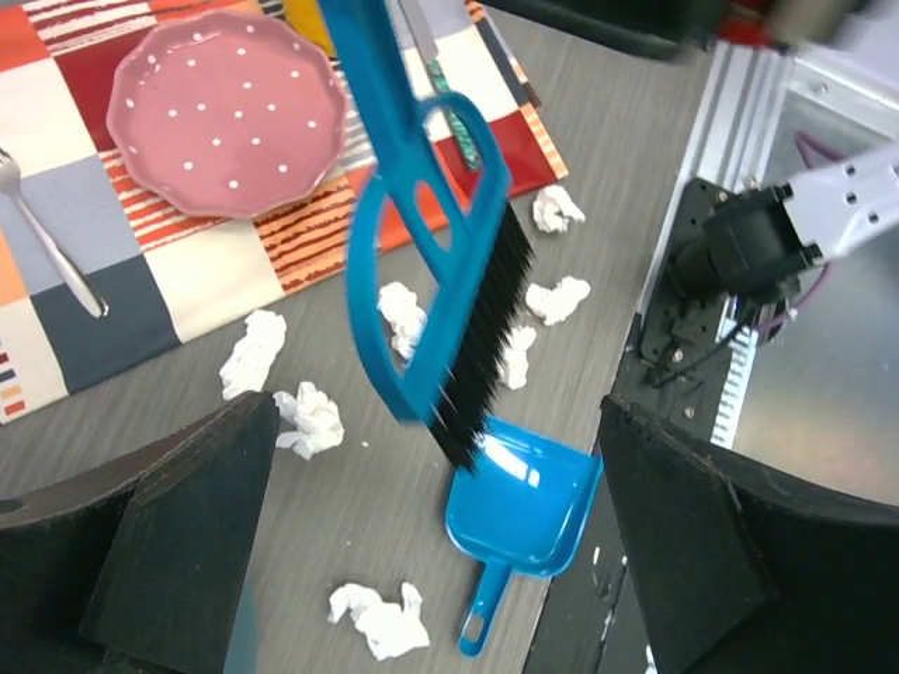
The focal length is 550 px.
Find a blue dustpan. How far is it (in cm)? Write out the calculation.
Location: (516, 513)
Endpoints: (445, 524), (566, 566)
Apparent size = √((566 − 445)² + (566 − 524)²) = 128 px
True size ≈ 10.6 cm
Distance = focal length × true size ÷ apparent size = 550 × 10.6 ÷ 128 = 45.5 cm
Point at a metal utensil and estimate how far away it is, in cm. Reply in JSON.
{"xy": [94, 305], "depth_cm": 44.2}
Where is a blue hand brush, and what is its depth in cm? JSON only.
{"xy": [444, 386], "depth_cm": 14.7}
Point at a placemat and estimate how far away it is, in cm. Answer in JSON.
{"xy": [176, 277], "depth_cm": 45.8}
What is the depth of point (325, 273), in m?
0.47
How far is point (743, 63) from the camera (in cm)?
59.3
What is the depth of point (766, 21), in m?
0.08
